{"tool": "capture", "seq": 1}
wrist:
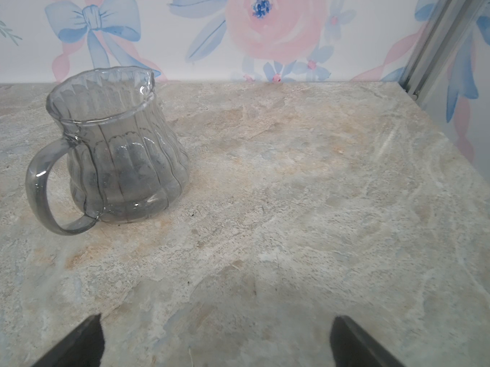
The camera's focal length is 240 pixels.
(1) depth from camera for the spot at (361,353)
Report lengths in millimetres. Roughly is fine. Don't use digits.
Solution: seventy-nine millimetres
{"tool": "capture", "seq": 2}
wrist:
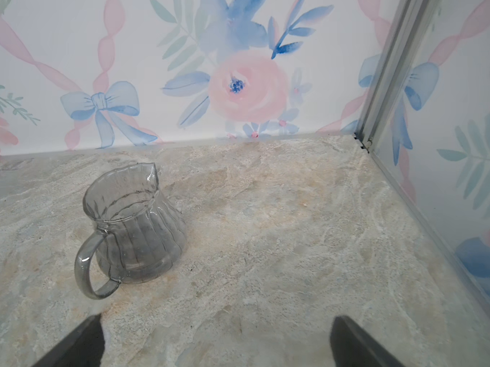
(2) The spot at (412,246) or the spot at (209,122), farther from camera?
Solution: the spot at (209,122)
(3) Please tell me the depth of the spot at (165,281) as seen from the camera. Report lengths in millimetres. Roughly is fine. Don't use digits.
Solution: two hundred seventy-one millimetres
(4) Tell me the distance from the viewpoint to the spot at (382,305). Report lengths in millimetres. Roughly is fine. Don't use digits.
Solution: two hundred sixty-three millimetres
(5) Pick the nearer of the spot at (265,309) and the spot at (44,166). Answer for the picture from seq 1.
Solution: the spot at (44,166)
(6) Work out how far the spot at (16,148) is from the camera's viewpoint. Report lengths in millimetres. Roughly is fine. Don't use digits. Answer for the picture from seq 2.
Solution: four hundred fifty-six millimetres
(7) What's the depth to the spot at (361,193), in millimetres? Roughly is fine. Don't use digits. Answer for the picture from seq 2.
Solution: three hundred seventy-four millimetres
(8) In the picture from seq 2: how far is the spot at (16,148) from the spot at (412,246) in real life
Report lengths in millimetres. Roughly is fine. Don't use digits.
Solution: seven hundred four millimetres
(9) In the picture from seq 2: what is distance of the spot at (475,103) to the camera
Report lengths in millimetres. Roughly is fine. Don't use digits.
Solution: three hundred twenty-nine millimetres
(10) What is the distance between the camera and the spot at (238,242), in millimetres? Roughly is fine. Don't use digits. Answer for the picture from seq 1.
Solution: two hundred four millimetres
